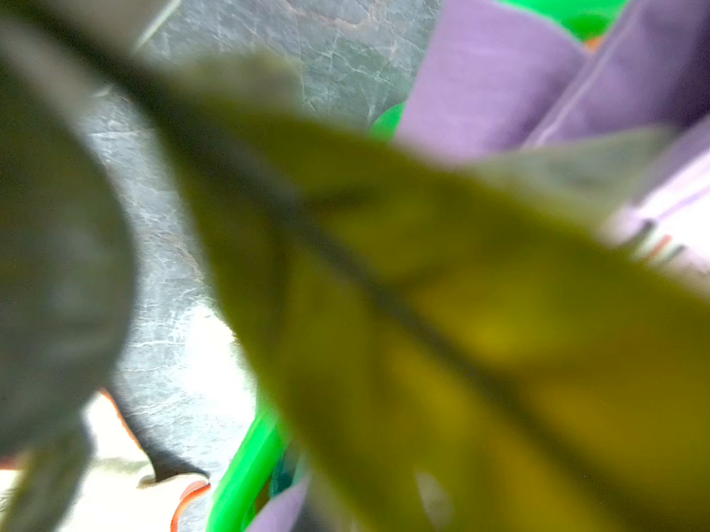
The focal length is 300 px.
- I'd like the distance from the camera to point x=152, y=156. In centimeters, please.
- 13.2 centimeters
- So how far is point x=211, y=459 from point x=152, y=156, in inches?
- 8.4 inches
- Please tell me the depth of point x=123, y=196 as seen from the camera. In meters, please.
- 0.135 meters
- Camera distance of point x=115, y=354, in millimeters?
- 161 millimeters
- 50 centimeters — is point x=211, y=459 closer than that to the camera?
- yes
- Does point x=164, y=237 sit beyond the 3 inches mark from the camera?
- yes
